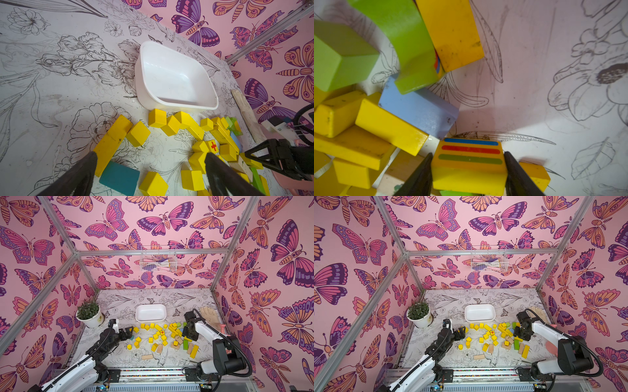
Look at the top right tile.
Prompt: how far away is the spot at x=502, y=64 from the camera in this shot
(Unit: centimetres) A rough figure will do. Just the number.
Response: 9

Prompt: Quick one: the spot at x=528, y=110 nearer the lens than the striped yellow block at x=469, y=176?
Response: No.

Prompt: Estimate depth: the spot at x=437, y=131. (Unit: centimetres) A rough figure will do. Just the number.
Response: 10

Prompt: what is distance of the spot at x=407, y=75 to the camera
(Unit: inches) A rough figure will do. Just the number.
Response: 3

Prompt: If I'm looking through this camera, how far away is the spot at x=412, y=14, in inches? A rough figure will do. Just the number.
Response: 3

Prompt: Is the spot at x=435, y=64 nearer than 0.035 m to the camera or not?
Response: No.

